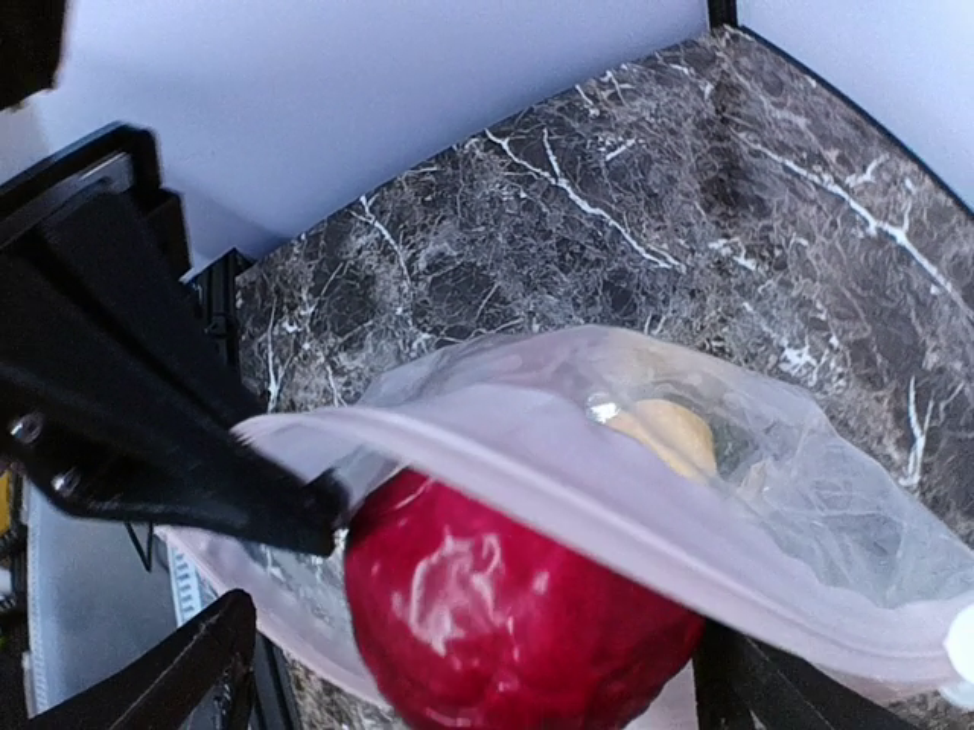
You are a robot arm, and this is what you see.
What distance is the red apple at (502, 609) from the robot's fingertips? ~3 centimetres
